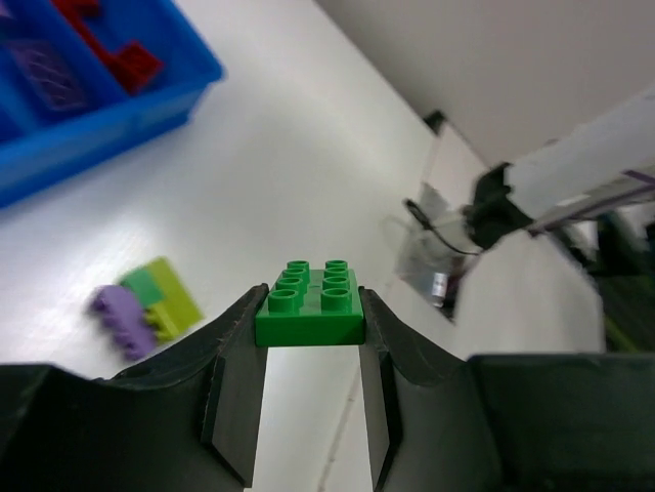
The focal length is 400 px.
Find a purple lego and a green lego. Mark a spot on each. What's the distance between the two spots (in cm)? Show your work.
Purple lego: at (119, 306), depth ≈ 30.4 cm
Green lego: at (312, 306), depth ≈ 12.8 cm
Gap in the image plane ≈ 15.8 cm
Depth gap = 30.4 - 12.8 = 17.6 cm
Total distance = √(gap in the image plane² + depth gap²) = √(15.8² + 17.6²) = 23.7 cm
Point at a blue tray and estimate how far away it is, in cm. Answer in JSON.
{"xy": [48, 146], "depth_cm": 26.1}
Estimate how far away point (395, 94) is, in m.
0.72
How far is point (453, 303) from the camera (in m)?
0.61
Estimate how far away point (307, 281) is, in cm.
15.9
